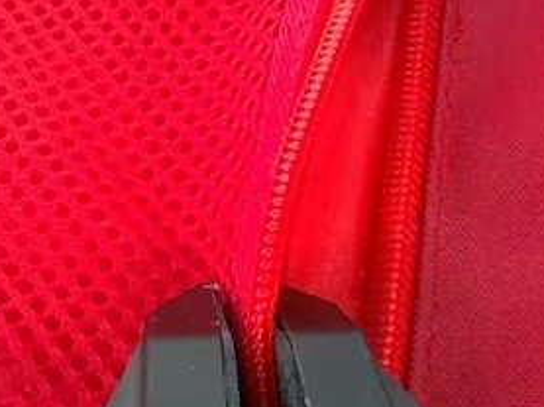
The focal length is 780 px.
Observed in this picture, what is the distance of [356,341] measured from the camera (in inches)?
3.01

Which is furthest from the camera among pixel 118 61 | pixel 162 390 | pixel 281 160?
pixel 118 61

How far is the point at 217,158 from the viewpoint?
11.2 cm

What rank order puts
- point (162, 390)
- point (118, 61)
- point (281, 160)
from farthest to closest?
point (118, 61) > point (281, 160) > point (162, 390)

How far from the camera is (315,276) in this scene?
9.9 centimetres

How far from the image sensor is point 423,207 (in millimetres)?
106

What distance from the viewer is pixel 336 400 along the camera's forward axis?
0.225 feet

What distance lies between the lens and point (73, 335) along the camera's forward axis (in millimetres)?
101

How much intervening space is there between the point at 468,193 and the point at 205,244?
0.117 ft

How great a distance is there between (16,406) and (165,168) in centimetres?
4.1

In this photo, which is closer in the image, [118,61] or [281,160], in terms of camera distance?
[281,160]

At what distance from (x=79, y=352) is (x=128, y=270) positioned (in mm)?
13

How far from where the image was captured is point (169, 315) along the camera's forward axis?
0.084 m

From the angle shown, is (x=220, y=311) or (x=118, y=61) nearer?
(x=220, y=311)

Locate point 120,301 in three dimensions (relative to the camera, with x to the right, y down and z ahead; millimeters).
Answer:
(-20, 13, 102)

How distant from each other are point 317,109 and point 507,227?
0.030 meters

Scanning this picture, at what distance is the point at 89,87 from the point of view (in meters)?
0.123

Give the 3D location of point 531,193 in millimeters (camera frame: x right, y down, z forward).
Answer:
(34, -1, 109)

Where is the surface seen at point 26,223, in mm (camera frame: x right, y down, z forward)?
(-36, 3, 111)

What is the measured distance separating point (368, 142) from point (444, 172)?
11 mm

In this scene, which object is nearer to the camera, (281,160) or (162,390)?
(162,390)

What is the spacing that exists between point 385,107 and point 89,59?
0.163ft

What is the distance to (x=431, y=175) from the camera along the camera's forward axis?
10.8cm
